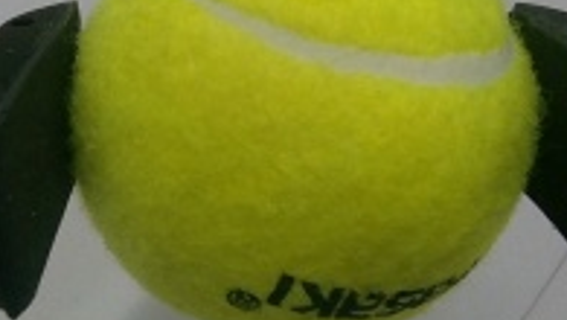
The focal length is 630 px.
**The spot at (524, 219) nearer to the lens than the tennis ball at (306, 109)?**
no

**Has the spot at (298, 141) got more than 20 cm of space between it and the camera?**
no

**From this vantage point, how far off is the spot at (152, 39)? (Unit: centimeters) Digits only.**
8.4

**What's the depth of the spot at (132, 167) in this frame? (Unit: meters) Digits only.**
0.087

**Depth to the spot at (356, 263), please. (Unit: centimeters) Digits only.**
8.3

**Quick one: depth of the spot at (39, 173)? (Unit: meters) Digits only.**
0.088

